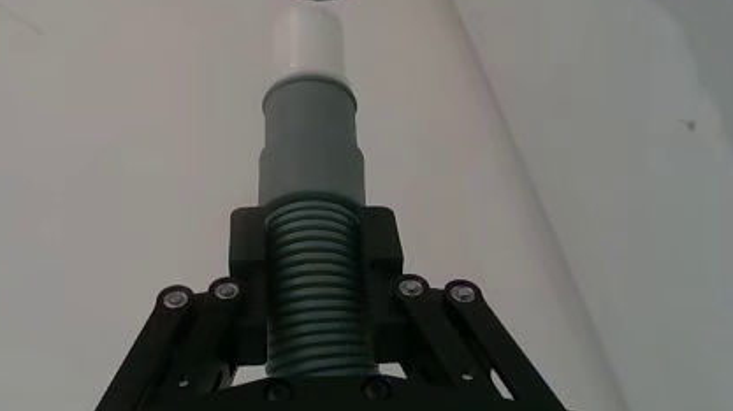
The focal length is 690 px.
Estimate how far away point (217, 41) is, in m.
0.547
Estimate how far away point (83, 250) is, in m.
0.472
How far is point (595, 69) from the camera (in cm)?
34.7
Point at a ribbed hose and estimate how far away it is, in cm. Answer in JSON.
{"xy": [319, 339], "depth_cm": 14.6}
